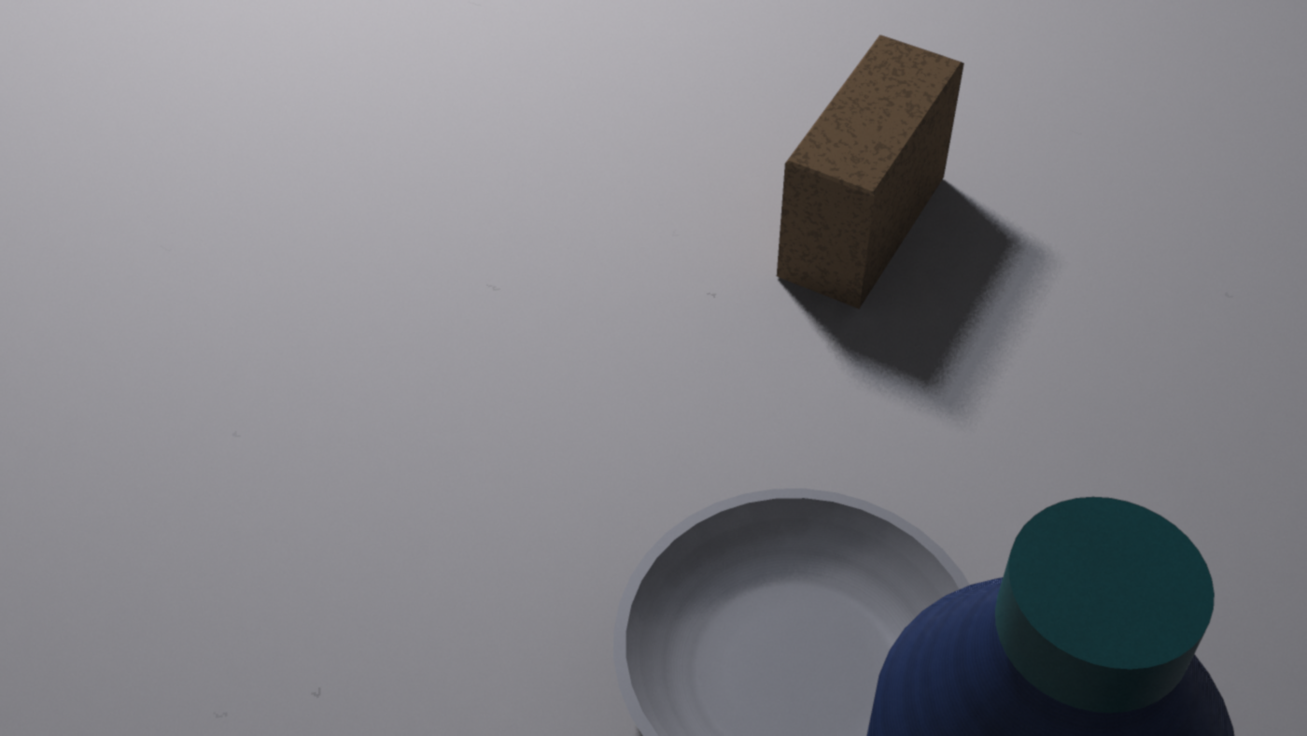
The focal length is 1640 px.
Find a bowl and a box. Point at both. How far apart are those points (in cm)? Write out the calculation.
Bowl: pixel (772, 615), depth ≈ 41.2 cm
Box: pixel (867, 170), depth ≈ 45.2 cm
Gap across the image ≈ 12.0 cm
Depth gap = 45.2 - 41.2 = 4.0 cm
Total distance = √(gap across the image² + depth gap²) = √(12.0² + 4.0²) = 12.6 cm
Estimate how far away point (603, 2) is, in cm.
57.6
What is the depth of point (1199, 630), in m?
0.237
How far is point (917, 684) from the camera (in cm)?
27.2
